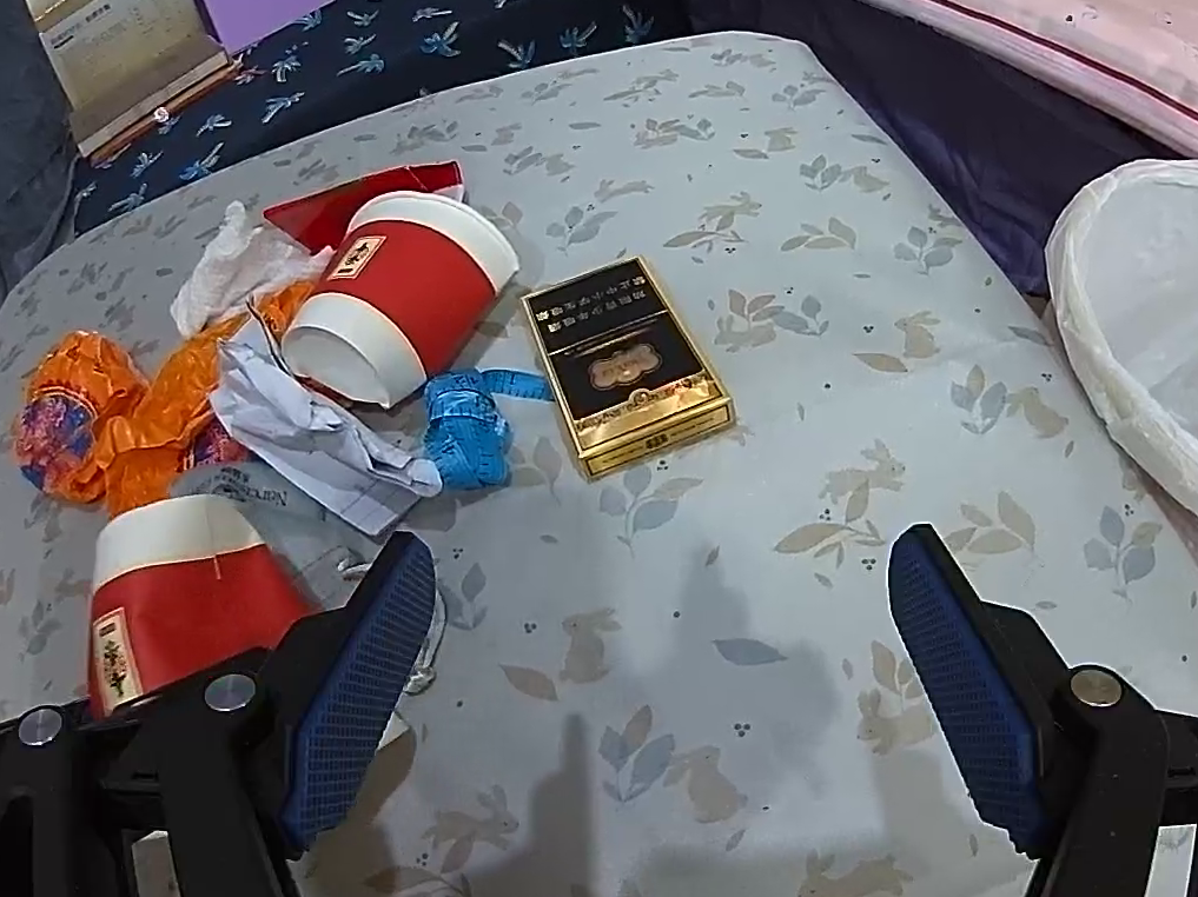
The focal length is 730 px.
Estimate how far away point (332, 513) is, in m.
0.243
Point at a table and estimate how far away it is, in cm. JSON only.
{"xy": [719, 802], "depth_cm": 17.0}
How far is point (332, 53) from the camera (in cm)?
67.2
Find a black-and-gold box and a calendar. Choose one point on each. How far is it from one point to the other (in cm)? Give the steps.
Black-and-gold box: pixel (630, 366), depth ≈ 26.0 cm
Calendar: pixel (124, 31), depth ≈ 66.1 cm
Gap in the image plane ≈ 78.3 cm
Depth gap = 66.1 − 26.0 = 40.1 cm
Total distance = √(gap in the image plane² + depth gap²) = √(78.3² + 40.1²) = 88.0 cm
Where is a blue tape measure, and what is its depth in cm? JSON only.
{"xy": [471, 425], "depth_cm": 24.9}
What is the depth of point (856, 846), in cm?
15.5
